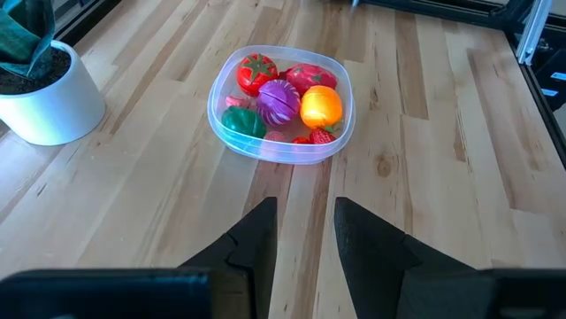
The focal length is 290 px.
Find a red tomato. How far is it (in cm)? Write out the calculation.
Position in the image: (256, 72)
Opposite edges: (240, 86), (270, 59)
Apparent span = sqrt((270 - 240)^2 + (86 - 59)^2) = 40 px
Real span ≈ 5.1 cm
Distance from the camera = focal length * real span / apparent span = 290 * 5.1 / 40 = 37.0 cm
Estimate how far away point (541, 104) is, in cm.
44.9
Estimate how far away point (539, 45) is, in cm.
59.9
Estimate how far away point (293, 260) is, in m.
0.28
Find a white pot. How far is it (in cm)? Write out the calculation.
Position in the image: (51, 115)
Opposite edges: (22, 137), (86, 71)
Apparent span = sqrt((86 - 22)^2 + (137 - 71)^2) = 92 px
Real span ≈ 9.7 cm
Distance from the camera = focal length * real span / apparent span = 290 * 9.7 / 92 = 30.6 cm
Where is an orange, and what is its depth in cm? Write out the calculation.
Position in the image: (321, 103)
Opposite edges: (317, 85), (324, 127)
Apparent span = sqrt((324 - 317)^2 + (127 - 85)^2) = 43 px
Real span ≈ 5.0 cm
Distance from the camera = focal length * real span / apparent span = 290 * 5.0 / 43 = 33.7 cm
